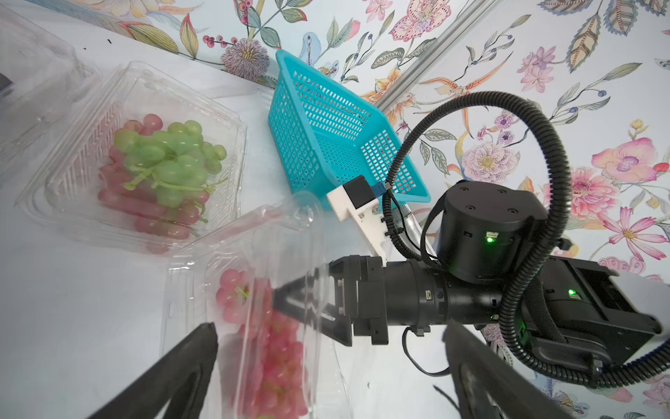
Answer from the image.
Which way, and how far, should the hand shift sideways to be centered on the container @ (80, 195)?

21.9 cm left

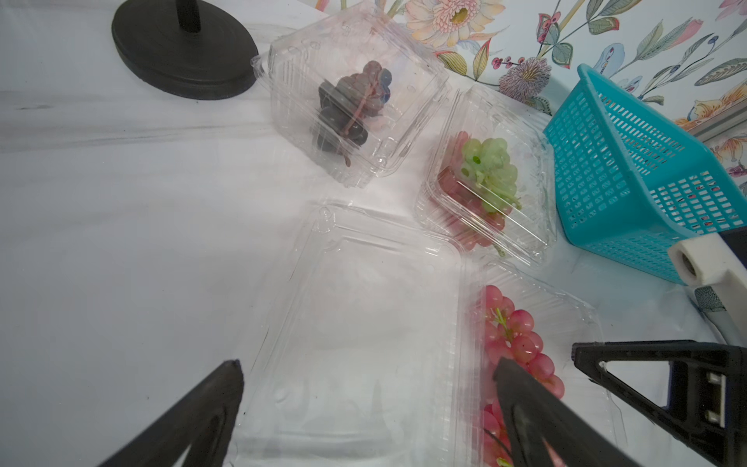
Which way, and how far, should the hand shift sideways to be centered on the teal basket @ (647, 192)?

27.8 cm right

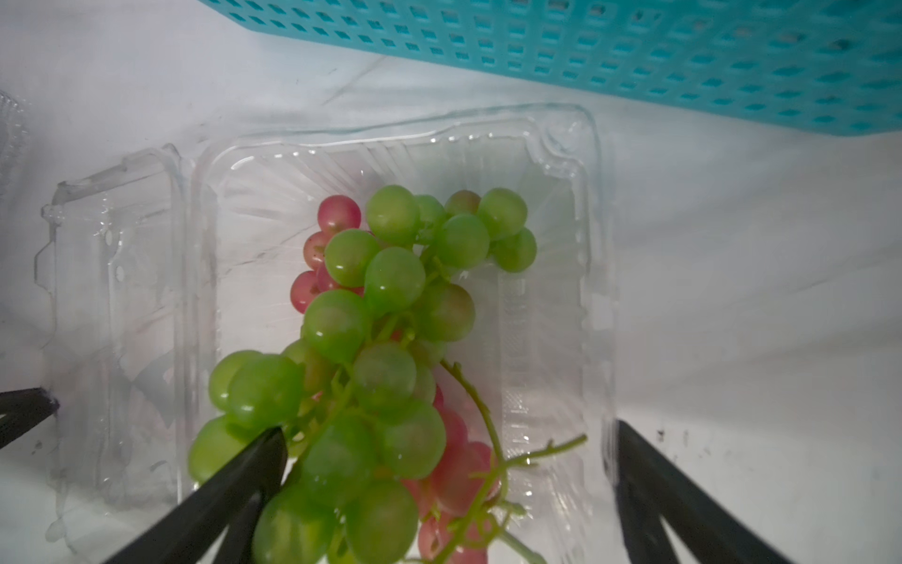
Which way, and how far, should the hand shift sideways to be centered on the container @ (170, 263)?

14.5 cm left

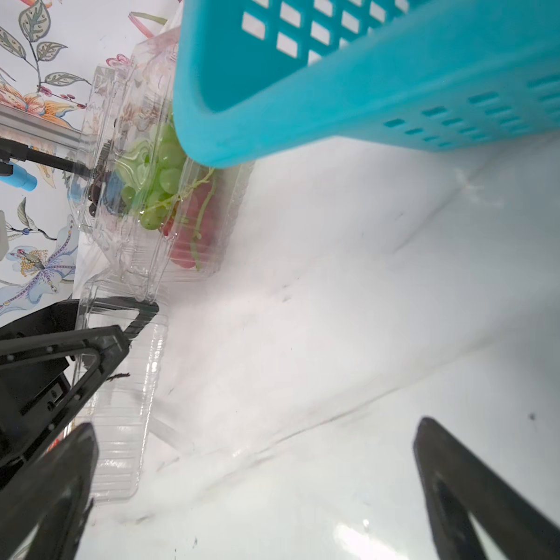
Which way, and how far, should the hand shift sideways to be centered on the teal basket @ (303, 74)?

1.0 cm right

